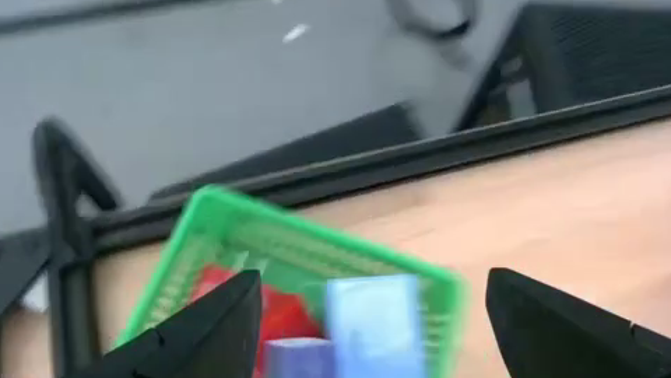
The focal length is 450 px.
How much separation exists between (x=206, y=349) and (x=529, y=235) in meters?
0.272

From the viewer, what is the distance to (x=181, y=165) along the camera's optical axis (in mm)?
1147

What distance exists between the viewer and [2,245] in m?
0.248

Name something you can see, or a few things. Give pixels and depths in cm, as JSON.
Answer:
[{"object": "red block", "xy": [278, 319], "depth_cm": 22.3}, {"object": "light-blue block", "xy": [372, 333], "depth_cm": 21.3}, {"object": "smaller blue block", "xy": [297, 377], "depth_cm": 19.3}]

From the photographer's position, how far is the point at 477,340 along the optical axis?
0.882ft

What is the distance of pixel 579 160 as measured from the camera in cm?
32.4

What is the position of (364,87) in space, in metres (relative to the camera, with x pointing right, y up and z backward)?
(0.080, 0.285, -1.292)

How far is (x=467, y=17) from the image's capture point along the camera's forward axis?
143.6 centimetres

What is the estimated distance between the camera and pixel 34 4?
1.349m

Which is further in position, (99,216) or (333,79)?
(333,79)

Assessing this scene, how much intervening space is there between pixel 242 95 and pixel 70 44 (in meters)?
0.521

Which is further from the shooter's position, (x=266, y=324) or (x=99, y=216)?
(x=99, y=216)

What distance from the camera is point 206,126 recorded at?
120.5cm

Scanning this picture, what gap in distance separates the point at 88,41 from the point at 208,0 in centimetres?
36.8

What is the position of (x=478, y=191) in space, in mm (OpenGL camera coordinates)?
(98, -2, -310)

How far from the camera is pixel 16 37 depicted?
4.201 feet

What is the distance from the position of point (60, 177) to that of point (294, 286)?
0.475 ft

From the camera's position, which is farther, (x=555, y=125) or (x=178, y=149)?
(x=178, y=149)
